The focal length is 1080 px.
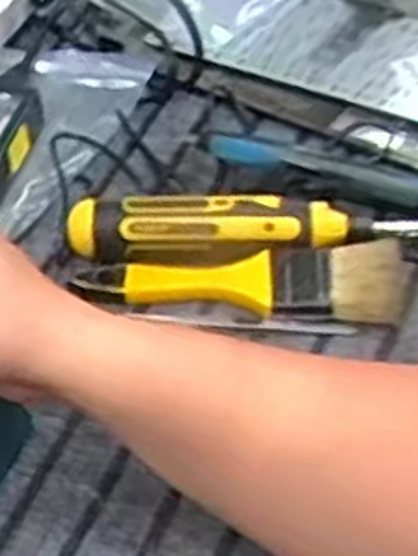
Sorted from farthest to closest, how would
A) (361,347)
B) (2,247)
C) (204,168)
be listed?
(204,168) → (361,347) → (2,247)

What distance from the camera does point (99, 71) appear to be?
80.1cm

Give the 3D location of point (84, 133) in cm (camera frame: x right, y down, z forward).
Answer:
(-8.4, -9.7, 73.8)

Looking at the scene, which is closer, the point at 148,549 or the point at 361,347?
the point at 148,549

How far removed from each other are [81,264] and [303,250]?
0.133 meters

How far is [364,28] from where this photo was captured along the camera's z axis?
838 millimetres

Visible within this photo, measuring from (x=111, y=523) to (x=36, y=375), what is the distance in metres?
0.100

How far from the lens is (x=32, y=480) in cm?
55.8

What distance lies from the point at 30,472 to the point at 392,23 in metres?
0.468

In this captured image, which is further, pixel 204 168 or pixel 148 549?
pixel 204 168

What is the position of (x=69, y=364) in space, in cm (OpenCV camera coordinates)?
(-6.3, 3.9, 48.3)

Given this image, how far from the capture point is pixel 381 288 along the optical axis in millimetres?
632

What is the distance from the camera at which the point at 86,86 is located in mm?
787

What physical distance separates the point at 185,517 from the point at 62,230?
21.7 cm

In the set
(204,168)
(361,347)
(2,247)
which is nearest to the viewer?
(2,247)

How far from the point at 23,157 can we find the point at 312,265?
0.697ft

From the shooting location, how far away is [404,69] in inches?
31.30

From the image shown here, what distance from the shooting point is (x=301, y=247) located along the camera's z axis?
65.0cm

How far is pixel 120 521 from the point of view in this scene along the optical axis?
539 millimetres

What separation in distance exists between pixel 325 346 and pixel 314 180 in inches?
4.90

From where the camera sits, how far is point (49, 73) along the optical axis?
795mm

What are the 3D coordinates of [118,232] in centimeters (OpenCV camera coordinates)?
(-5.4, -2.7, 64.8)

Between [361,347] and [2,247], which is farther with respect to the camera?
[361,347]
